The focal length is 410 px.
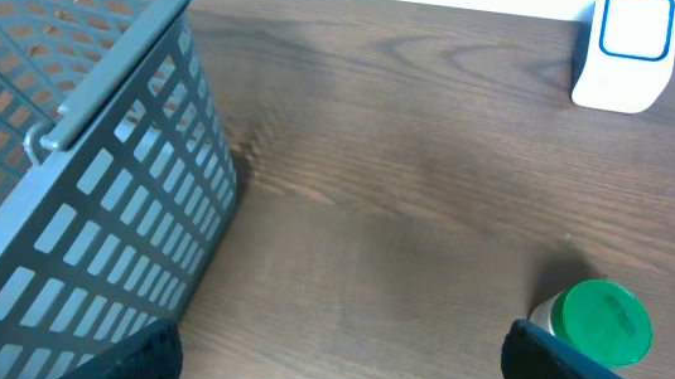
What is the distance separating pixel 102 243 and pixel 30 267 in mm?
49

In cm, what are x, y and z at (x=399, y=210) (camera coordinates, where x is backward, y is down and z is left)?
(-46.1, 2.4, -7.0)

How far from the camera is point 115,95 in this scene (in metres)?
0.201

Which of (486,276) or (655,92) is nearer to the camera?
(486,276)

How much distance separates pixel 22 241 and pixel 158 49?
123 millimetres

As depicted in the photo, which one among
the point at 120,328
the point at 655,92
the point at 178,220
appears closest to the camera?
the point at 120,328

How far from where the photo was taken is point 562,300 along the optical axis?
1.071 ft

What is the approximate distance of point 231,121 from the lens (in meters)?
0.539

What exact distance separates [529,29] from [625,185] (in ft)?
0.846

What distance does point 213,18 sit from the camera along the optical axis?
2.088ft

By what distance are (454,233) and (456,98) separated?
0.187m

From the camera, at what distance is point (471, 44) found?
57.1cm

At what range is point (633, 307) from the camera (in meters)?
0.316

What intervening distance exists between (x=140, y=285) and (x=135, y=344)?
252mm

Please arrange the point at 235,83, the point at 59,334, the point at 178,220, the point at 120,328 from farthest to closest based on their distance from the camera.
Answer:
the point at 235,83 → the point at 178,220 → the point at 120,328 → the point at 59,334

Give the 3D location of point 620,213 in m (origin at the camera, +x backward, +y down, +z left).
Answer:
(-0.440, 0.026, -0.307)

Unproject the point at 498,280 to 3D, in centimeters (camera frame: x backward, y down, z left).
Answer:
(-41.6, 9.3, -16.5)

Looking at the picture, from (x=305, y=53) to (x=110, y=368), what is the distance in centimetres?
56.3

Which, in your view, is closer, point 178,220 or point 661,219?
point 178,220

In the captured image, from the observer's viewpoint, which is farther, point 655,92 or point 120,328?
point 655,92

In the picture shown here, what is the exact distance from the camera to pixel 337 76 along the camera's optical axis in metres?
0.562

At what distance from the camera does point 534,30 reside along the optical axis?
1.885ft

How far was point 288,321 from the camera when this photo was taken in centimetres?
41.3
